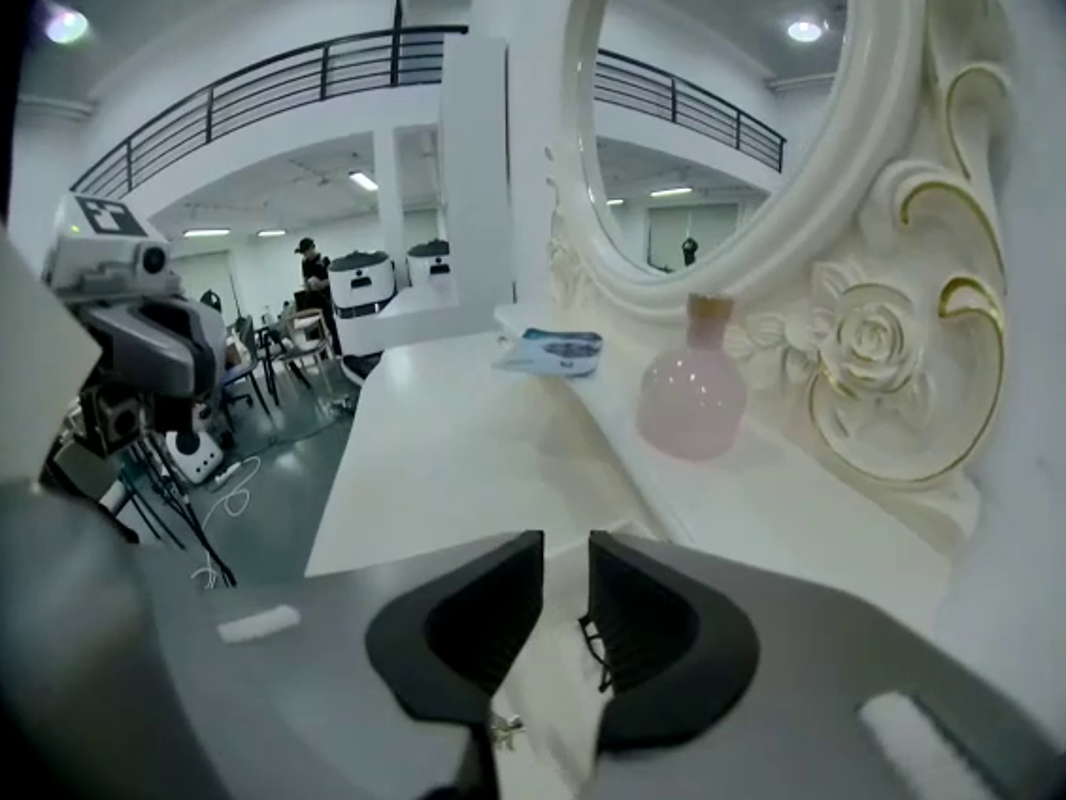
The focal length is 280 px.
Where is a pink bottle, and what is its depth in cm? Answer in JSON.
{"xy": [693, 393], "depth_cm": 17.6}
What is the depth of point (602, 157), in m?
0.393
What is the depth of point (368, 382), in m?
0.519
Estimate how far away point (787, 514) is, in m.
0.140
